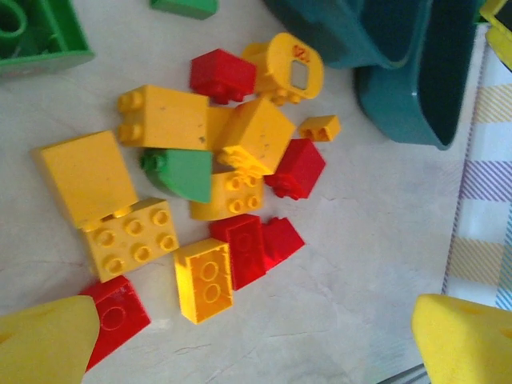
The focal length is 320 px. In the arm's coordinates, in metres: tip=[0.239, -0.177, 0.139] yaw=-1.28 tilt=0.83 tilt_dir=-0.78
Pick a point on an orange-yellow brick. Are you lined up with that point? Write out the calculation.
Orange-yellow brick: at (129, 242)
Spot straight below the gripper: (117, 246)
Offset right in the image ≈ 0.007 m
Offset up in the image ≈ 0.001 m
Image right, in the arm's axes = (cos(yaw), sin(yaw)) = (cos(-1.28), sin(-1.28)) = (0.287, -0.958)
Image up, in the arm's axes = (-sin(yaw), cos(yaw)) = (0.958, 0.287)
Move = offset right * image right + offset up * image up = 0.007 * (0.287, -0.958) + 0.001 * (0.958, 0.287) = (0.003, -0.006) m
Goal = tip + move = (0.239, -0.177) + (0.003, -0.006) = (0.242, -0.183) m
Length of the move = sqrt(0.003^2 + (-0.006)^2) = 0.007 m
Lined up (within 0.02 m)? 0.007 < 0.02, so yes
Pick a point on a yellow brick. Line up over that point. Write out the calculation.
Yellow brick: at (202, 263)
Spot straight below the gripper: (117, 246)
Offset right in the image ≈ 0.052 m
Offset up in the image ≈ -0.021 m
Image right, in the arm's axes = (cos(yaw), sin(yaw)) = (cos(-1.28), sin(-1.28)) = (0.287, -0.958)
Image up, in the arm's axes = (-sin(yaw), cos(yaw)) = (0.958, 0.287)
Move = offset right * image right + offset up * image up = 0.052 * (0.287, -0.958) + (-0.021) * (0.958, 0.287) = (-0.005, -0.056) m
Goal = tip + move = (0.239, -0.177) + (-0.005, -0.056) = (0.234, -0.233) m
Length of the move = sqrt((-0.005)^2 + (-0.056)^2) = 0.056 m
Lined up before the move (within 0.02 m)? 0.056 >= 0.02, so no
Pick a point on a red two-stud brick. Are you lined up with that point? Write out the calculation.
Red two-stud brick: at (122, 312)
Spot straight below the gripper: (117, 246)
Offset right in the image ≈ 0.001 m
Offset up in the image ≈ -0.037 m
Image right, in the arm's axes = (cos(yaw), sin(yaw)) = (cos(-1.28), sin(-1.28)) = (0.287, -0.958)
Image up, in the arm's axes = (-sin(yaw), cos(yaw)) = (0.958, 0.287)
Move = offset right * image right + offset up * image up = 0.001 * (0.287, -0.958) + (-0.037) * (0.958, 0.287) = (-0.035, -0.012) m
Goal = tip + move = (0.239, -0.177) + (-0.035, -0.012) = (0.204, -0.189) m
Length of the move = sqrt((-0.035)^2 + (-0.012)^2) = 0.037 m
Lined up (within 0.02 m)? 0.037 >= 0.02, so no
